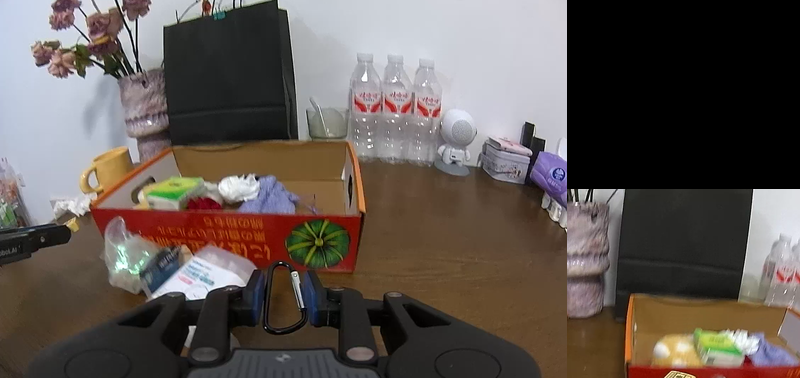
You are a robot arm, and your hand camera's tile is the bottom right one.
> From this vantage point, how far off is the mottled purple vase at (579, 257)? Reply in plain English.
Maybe 44.9 centimeters.
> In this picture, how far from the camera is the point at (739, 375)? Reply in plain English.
I'd estimate 24.0 centimeters.
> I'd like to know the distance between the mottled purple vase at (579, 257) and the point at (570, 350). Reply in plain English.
18.5 centimeters
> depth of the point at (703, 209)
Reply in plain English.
Looks like 47.6 centimeters.
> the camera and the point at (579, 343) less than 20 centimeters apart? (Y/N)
N
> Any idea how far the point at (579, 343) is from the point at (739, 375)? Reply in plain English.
About 27.9 centimeters, straight-line.
